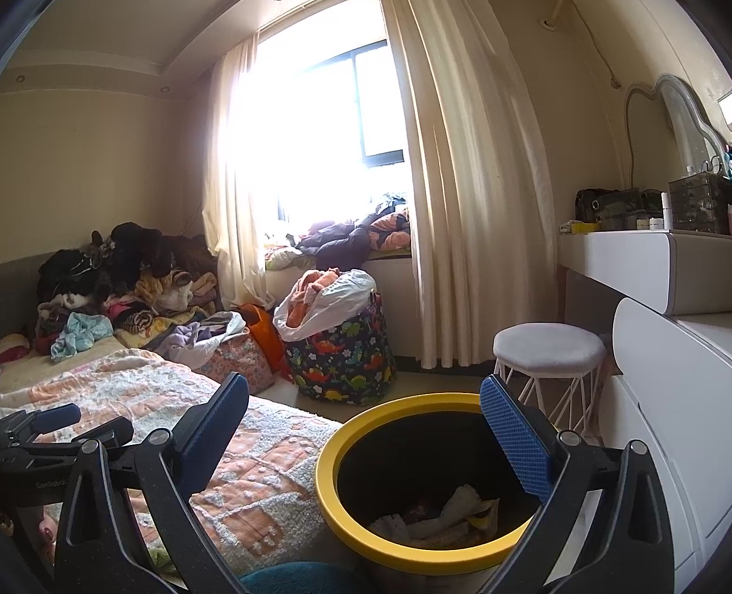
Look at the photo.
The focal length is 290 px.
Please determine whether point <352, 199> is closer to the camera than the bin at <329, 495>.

No

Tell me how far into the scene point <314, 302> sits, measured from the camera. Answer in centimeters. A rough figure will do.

About 123 cm

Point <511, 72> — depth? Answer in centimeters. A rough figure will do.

About 93 cm

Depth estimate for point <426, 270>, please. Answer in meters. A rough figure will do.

About 1.27 m

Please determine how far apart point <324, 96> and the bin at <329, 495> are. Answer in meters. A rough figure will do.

About 2.95 m

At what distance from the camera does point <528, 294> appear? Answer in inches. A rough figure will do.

About 44 in

